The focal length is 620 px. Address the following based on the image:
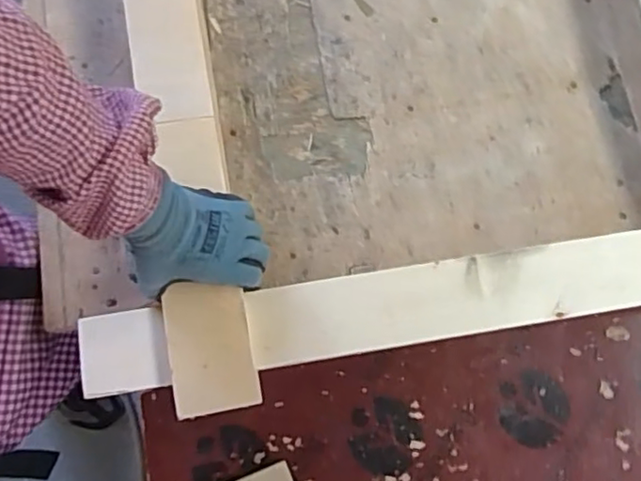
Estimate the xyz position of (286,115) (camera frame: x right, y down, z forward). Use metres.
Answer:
(-0.036, -0.133, 0.658)

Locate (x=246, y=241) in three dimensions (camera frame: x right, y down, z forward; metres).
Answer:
(-0.065, 0.001, 0.547)

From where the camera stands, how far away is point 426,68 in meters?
0.67

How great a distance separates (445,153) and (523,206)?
9.7cm

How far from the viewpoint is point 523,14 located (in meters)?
0.69

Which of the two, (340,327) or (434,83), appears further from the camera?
(434,83)

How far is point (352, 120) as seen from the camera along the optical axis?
2.160ft

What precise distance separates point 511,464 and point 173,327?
33.7 centimetres

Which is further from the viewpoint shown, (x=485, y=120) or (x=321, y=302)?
(x=485, y=120)

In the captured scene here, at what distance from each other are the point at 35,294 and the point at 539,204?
20.22 inches

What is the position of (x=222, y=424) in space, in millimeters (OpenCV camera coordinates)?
(-91, 171, 576)

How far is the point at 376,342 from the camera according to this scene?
547 mm

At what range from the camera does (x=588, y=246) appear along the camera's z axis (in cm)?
58.2

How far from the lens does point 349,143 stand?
65.4 centimetres

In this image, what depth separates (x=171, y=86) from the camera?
1.927 feet

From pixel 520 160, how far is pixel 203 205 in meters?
0.34

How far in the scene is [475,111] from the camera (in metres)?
0.67

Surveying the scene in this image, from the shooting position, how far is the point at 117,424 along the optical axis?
1.16 metres

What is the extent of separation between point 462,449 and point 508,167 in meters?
0.29

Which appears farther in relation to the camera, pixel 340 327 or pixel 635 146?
pixel 635 146

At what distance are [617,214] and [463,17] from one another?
270 millimetres
